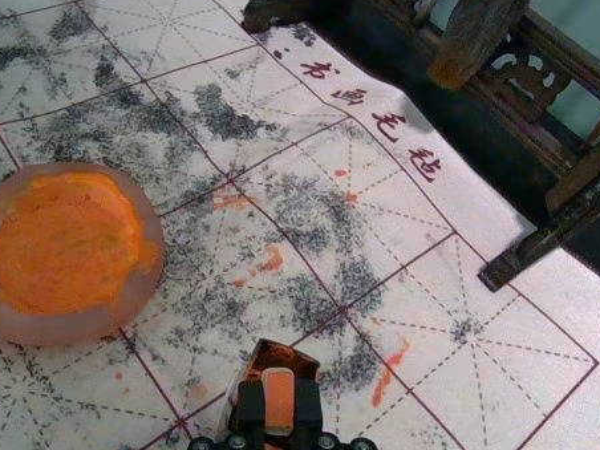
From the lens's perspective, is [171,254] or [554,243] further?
[554,243]

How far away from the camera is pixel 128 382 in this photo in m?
0.22

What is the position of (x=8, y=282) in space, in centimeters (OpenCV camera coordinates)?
(-13.0, 2.6, 22.2)

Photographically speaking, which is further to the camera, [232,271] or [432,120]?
[432,120]

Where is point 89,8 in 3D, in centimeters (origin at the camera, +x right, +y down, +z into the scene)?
(-15.3, -15.8, 36.7)

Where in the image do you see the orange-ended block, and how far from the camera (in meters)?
(279, 396), 0.151 meters

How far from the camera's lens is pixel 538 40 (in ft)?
0.92

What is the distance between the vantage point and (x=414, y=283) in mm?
292

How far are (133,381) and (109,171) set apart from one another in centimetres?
11.1

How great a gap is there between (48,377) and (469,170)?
0.28m

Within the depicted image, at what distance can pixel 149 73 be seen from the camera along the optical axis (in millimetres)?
342

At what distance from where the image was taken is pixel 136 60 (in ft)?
1.14

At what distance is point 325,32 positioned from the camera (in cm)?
41.3

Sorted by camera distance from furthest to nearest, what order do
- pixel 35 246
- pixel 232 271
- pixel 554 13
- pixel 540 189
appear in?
pixel 554 13, pixel 540 189, pixel 232 271, pixel 35 246

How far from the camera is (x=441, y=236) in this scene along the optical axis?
0.32 meters

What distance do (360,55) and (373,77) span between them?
0.03 metres

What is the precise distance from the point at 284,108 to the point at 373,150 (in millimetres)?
67

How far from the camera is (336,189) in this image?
0.31m
